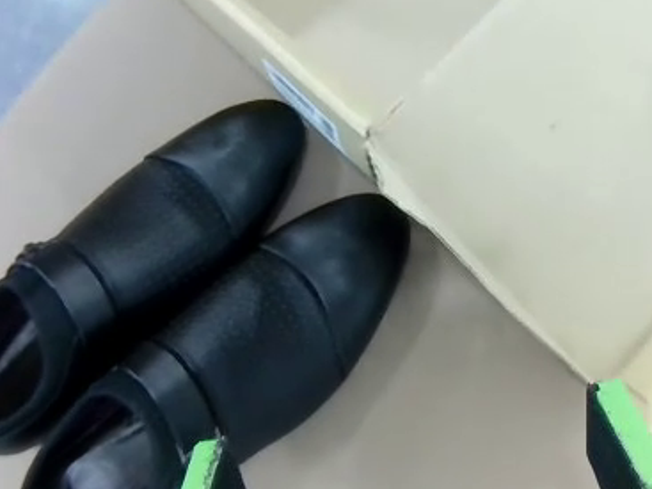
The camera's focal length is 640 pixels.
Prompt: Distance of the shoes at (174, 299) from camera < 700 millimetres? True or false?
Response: True

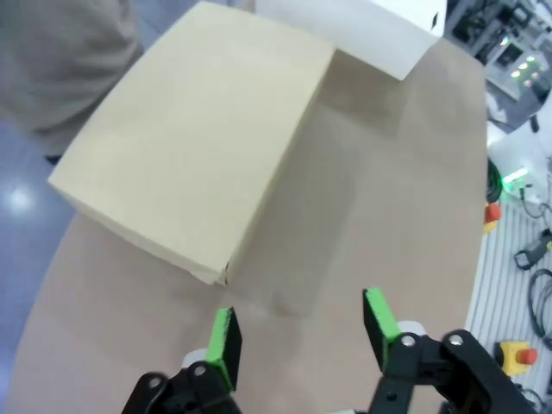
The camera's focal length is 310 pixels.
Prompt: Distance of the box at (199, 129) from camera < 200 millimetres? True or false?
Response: False

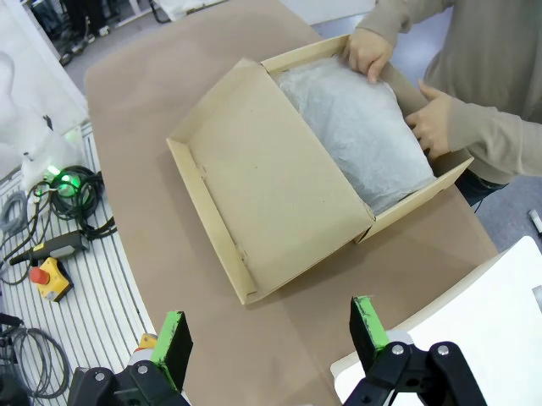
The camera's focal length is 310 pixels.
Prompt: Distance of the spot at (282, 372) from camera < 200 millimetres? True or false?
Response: False

